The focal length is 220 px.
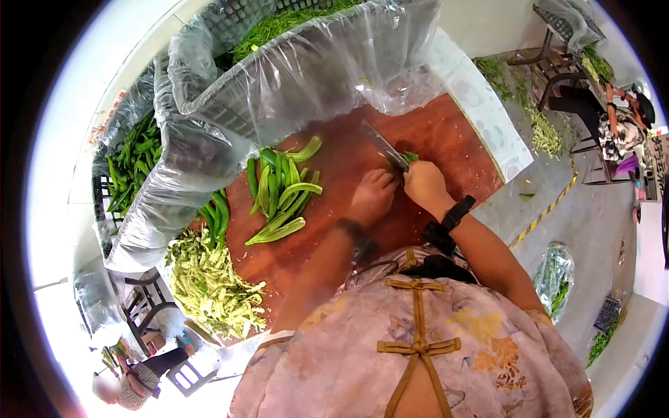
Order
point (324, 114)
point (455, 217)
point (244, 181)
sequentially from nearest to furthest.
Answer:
1. point (455, 217)
2. point (324, 114)
3. point (244, 181)

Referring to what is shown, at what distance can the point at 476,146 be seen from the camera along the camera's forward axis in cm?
46.0

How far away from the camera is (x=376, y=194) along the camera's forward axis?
0.426 m

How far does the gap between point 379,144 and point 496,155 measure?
33.3 cm

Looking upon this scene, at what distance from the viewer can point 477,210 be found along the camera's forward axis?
44.26 inches

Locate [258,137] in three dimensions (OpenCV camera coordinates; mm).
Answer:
(-201, -176, 396)

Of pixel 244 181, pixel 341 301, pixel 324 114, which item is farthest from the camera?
pixel 244 181

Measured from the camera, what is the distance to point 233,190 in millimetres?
477

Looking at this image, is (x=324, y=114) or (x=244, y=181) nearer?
(x=324, y=114)

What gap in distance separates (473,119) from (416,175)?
302mm

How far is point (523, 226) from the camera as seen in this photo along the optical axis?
1173 millimetres

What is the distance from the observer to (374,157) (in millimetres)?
467

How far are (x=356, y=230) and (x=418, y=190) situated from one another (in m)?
0.146

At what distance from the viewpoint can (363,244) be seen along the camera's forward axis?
44.3cm

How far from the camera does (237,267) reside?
0.494 m

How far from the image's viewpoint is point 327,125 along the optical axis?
1.553ft

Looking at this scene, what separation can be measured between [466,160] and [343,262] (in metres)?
0.379

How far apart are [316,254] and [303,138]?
280 millimetres

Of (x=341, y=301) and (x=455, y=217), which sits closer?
(x=341, y=301)

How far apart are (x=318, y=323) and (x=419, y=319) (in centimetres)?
11.8

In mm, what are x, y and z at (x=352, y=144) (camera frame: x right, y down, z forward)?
(-2, -175, 470)

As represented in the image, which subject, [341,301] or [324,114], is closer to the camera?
[341,301]

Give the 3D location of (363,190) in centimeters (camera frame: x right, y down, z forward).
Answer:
(2.0, -6.3, 44.1)
